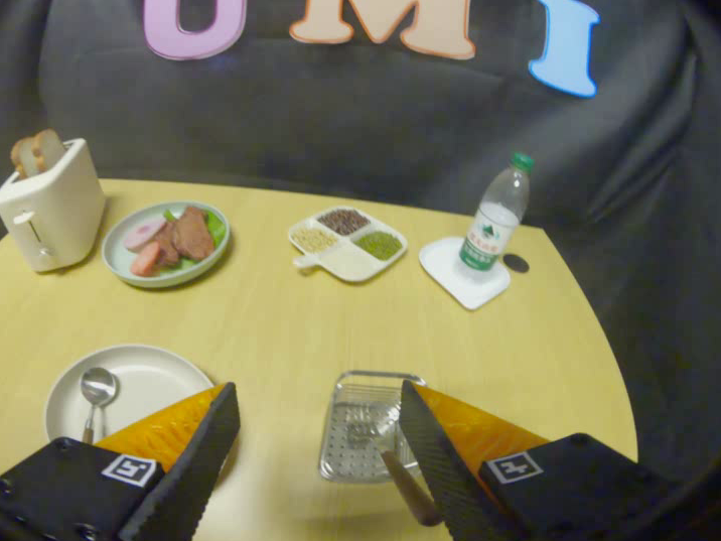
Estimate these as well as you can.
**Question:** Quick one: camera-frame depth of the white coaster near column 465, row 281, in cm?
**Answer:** Close to 50.2cm.

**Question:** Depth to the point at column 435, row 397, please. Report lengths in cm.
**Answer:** Somewhere near 13.3cm.

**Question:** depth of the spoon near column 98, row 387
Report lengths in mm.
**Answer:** Depth: 249mm.

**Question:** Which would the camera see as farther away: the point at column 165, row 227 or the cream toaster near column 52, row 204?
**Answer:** The point at column 165, row 227, by depth.

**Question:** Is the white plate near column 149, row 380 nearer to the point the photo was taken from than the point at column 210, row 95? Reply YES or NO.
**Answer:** YES

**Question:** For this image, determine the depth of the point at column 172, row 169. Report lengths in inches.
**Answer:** It's about 26.6in away.

